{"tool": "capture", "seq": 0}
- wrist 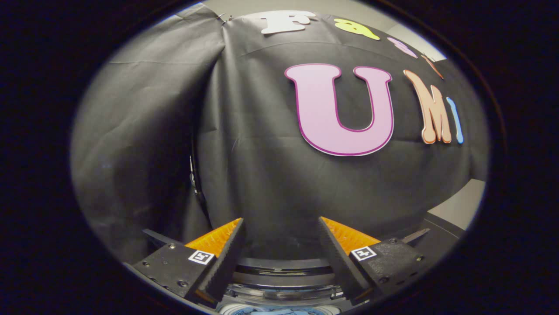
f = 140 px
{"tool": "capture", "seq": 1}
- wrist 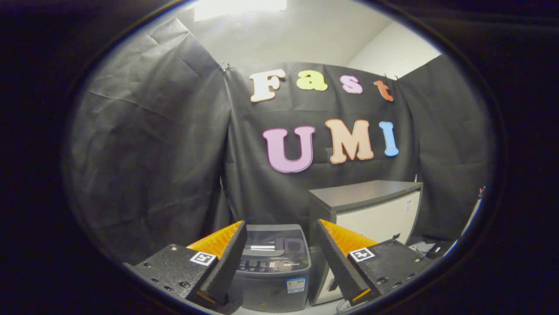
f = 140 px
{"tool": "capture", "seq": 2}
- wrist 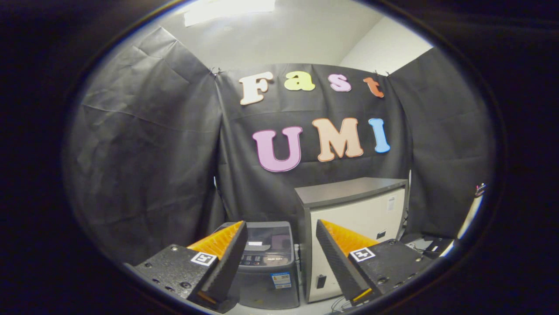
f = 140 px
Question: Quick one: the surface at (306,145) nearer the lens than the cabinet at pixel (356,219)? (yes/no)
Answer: No

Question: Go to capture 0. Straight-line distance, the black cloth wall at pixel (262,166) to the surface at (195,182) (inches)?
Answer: 7.5 inches

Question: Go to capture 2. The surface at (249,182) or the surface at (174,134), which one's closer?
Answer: It looks like the surface at (174,134) is nearer.

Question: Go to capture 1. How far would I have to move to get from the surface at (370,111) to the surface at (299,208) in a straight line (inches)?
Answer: Close to 32.3 inches.

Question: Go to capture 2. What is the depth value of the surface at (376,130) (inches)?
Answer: 34.9 inches from the camera.

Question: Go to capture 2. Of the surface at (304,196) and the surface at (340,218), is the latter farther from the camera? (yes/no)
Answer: No

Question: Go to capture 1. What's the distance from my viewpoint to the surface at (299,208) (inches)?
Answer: 27.7 inches or so.

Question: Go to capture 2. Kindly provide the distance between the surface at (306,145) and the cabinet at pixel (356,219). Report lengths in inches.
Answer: 24.3 inches or so.

